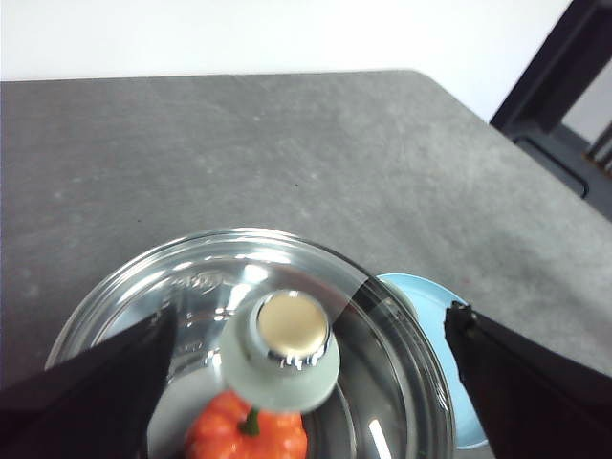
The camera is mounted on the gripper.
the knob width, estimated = 65 millimeters
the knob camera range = 225 millimeters
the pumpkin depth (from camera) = 285 millimeters
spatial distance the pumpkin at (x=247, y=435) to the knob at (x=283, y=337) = 103 millimeters
